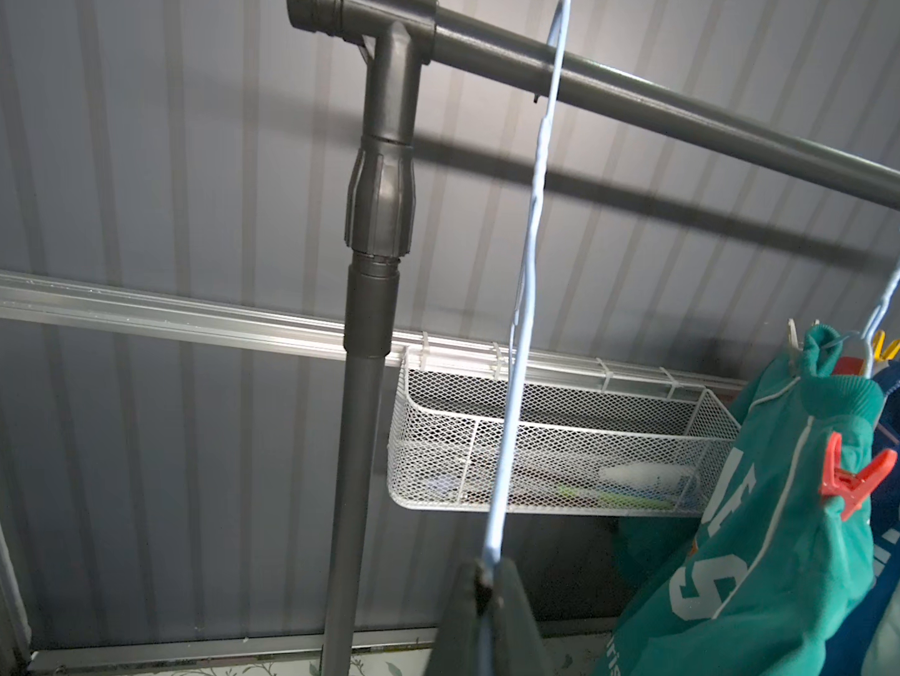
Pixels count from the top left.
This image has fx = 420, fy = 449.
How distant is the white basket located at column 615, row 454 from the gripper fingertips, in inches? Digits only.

17.1

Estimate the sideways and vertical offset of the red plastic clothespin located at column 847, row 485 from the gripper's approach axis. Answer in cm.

right 19.4, down 7.6

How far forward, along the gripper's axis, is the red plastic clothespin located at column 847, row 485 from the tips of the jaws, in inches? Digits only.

4.1

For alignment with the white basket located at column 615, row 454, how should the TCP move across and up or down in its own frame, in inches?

right 6.1, down 9.6

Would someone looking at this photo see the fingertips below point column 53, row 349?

yes

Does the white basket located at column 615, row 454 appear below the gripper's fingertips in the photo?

no

